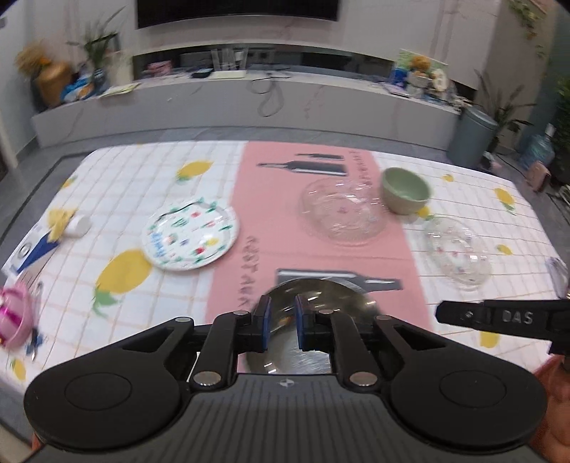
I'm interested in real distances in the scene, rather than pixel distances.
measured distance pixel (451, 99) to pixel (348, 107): 0.8 metres.
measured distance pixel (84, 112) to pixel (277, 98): 1.3 metres.
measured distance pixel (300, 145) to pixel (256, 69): 1.2 metres.
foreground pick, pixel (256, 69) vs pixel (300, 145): Pixel (300, 145).
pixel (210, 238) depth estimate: 0.4 metres.
